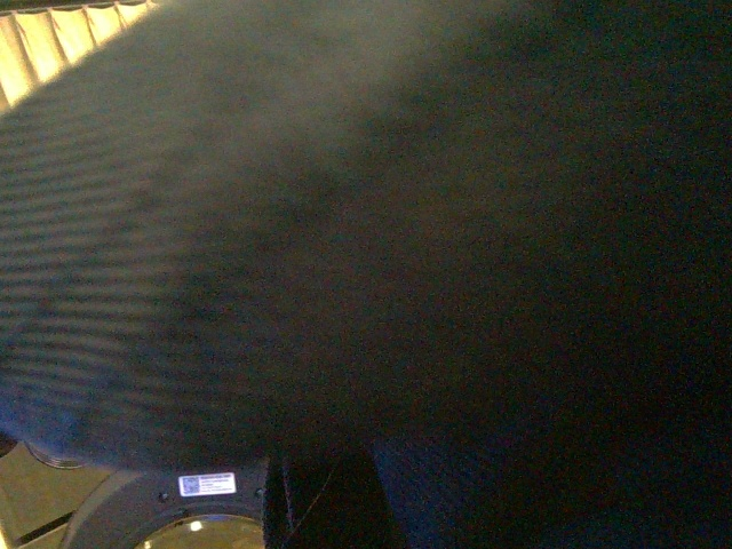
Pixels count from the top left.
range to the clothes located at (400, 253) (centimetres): 6
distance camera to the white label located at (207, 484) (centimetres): 54
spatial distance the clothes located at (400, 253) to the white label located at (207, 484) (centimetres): 58
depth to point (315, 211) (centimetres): 6
